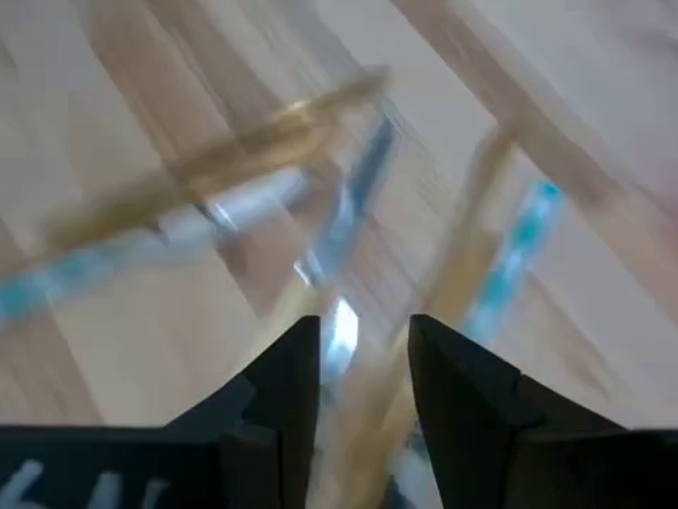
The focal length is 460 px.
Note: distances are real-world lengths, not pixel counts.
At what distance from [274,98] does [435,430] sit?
9.12 inches

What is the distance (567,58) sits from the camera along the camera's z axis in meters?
0.287

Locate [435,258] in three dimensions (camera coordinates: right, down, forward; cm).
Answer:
(5.1, 0.2, 24.5)

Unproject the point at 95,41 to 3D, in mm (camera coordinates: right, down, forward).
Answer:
(-154, -134, 281)

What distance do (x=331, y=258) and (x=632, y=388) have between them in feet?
0.533

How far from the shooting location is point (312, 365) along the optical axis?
8.5cm

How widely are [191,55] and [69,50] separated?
7.7 centimetres

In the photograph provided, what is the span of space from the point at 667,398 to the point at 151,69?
0.335 metres

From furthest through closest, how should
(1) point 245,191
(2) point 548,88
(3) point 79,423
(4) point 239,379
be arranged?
(2) point 548,88, (1) point 245,191, (3) point 79,423, (4) point 239,379

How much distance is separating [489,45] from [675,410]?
227 millimetres

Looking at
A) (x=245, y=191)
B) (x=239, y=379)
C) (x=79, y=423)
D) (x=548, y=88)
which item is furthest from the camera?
(x=548, y=88)

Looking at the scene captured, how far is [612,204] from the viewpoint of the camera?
0.259m

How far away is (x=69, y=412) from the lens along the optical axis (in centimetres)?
21.5

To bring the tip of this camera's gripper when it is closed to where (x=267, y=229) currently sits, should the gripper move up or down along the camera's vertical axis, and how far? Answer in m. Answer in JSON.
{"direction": "up", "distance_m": 0.032}

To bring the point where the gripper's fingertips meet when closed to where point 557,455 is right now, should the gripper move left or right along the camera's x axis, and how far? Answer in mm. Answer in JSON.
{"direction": "right", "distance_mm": 17}

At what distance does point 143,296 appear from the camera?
0.234 meters

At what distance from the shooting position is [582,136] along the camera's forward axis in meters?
0.271

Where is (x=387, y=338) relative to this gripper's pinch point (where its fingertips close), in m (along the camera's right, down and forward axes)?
(0.018, 0.023, 0.122)

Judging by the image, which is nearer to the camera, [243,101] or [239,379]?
[239,379]

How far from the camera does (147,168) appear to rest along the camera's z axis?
0.256 m

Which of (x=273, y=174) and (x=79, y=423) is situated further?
(x=273, y=174)

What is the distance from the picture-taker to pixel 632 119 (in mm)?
276

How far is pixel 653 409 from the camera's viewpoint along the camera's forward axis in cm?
22.6

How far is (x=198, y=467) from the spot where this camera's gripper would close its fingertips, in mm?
77

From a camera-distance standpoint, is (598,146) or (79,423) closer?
(79,423)

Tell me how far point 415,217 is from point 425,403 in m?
0.171

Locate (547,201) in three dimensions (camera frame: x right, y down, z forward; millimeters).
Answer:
(115, -29, 257)
